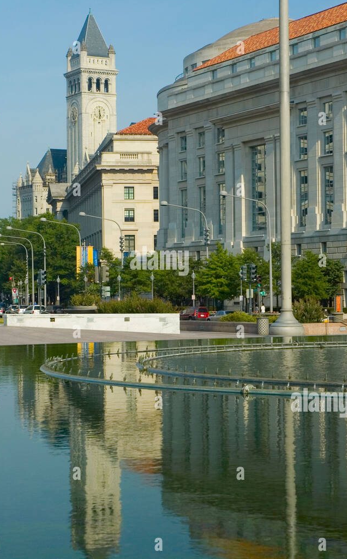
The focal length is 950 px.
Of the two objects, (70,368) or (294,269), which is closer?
(70,368)

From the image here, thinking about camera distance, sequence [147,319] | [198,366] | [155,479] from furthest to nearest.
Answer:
[147,319]
[198,366]
[155,479]

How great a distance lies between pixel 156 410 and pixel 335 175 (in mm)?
63681

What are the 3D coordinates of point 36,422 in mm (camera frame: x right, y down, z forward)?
(-2258, 2348, 15591)

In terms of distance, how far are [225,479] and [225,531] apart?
7.78ft

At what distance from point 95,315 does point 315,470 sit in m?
45.2

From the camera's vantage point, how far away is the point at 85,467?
449 inches

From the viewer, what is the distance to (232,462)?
11652 millimetres

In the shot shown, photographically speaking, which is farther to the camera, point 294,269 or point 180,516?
point 294,269

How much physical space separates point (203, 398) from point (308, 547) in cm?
1110

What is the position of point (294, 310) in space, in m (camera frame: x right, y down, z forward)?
(6.88, 1.76, 54.22)

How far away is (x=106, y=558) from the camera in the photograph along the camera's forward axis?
7488 mm

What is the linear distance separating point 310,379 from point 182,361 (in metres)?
7.83

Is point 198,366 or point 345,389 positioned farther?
point 198,366

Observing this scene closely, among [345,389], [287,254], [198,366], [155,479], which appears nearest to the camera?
[155,479]

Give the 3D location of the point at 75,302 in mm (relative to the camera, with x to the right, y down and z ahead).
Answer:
(-7181, 1652, 69203)

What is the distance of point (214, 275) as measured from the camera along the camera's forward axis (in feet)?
245

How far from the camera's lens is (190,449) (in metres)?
12.7

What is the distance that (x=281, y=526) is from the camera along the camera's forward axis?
844 cm

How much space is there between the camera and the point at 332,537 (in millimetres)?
8036

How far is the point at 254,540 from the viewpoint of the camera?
7960mm

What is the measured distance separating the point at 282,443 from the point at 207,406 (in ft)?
15.1

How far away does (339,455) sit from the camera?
39.6ft
